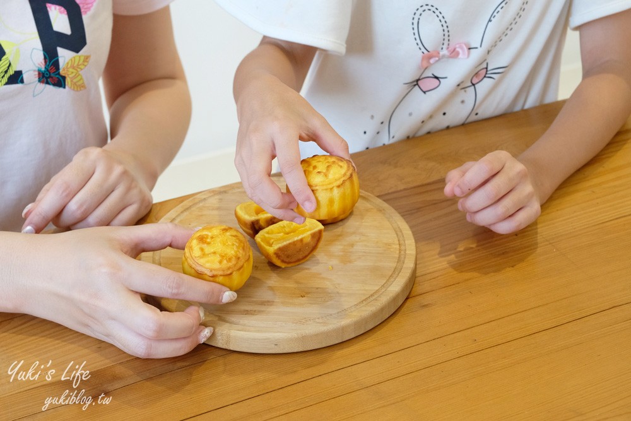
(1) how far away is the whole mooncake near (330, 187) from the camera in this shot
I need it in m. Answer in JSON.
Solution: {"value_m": 0.668}
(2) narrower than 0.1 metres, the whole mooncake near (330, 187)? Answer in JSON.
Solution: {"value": true}
